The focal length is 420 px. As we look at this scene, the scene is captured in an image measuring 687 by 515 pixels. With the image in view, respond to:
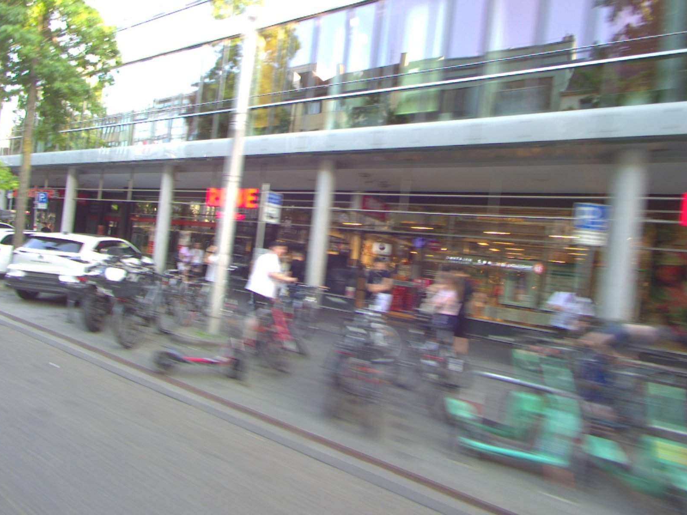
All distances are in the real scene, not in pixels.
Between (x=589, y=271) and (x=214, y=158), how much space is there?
1038 cm

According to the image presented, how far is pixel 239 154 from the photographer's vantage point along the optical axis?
25.1 feet

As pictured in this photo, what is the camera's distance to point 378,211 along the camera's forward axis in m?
10.1

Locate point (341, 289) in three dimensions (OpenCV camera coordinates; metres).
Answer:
(-0.06, 1.00, 13.82)

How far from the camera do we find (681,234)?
9.55m

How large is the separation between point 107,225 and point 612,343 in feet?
82.9

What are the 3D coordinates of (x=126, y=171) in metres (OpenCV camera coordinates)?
(-8.39, -3.19, 16.22)

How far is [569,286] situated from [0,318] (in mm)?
12213

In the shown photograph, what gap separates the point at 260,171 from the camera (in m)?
12.7

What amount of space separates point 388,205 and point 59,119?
954 cm

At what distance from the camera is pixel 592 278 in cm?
1029

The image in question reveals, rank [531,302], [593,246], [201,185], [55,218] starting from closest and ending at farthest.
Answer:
[593,246] → [531,302] → [201,185] → [55,218]

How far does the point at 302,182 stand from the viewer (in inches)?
529

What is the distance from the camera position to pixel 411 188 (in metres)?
12.3

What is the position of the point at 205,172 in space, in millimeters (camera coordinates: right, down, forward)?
(-4591, -2718, 13989)

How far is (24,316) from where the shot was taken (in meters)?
7.92

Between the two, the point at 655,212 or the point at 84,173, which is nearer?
the point at 655,212

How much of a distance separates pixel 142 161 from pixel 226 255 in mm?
8637

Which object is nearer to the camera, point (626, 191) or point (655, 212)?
point (626, 191)

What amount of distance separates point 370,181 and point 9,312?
881 centimetres

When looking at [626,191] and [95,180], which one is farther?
[95,180]

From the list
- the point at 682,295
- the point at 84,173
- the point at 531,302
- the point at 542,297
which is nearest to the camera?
the point at 682,295

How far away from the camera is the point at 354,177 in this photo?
11861 mm
